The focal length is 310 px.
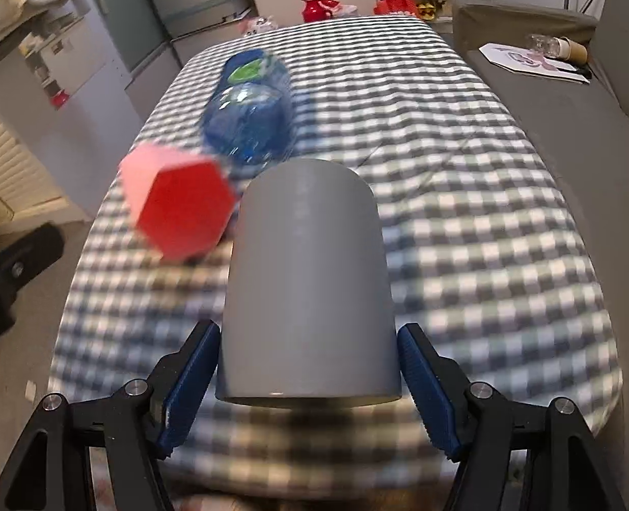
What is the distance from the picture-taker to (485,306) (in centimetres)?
15.0

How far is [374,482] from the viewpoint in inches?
4.59

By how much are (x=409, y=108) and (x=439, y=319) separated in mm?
187

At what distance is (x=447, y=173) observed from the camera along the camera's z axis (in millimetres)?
198

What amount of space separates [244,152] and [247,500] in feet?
0.73

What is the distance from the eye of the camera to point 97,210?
109.8 centimetres

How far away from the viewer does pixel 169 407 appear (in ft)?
0.22

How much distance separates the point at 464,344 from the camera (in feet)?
0.47

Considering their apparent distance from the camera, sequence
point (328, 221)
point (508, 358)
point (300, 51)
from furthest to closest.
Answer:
point (300, 51), point (508, 358), point (328, 221)

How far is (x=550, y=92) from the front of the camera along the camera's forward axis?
0.55m

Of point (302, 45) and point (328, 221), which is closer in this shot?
point (328, 221)

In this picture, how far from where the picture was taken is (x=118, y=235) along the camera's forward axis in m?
0.23

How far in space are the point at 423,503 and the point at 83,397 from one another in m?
0.22

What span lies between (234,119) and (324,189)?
0.12 meters

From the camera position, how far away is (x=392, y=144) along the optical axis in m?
0.23

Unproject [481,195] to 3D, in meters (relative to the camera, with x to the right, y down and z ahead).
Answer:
(0.111, -0.039, 0.185)

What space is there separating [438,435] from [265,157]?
20.9 cm

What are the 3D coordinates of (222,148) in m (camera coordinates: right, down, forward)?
(-0.068, -0.078, 0.214)

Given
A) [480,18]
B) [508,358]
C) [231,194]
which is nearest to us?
[508,358]

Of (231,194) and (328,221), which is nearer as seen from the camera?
(328,221)

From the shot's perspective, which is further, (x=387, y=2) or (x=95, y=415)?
(x=387, y=2)

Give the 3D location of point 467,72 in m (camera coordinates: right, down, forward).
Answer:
(0.167, -0.197, 0.268)

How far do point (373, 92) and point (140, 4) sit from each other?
1.90 m
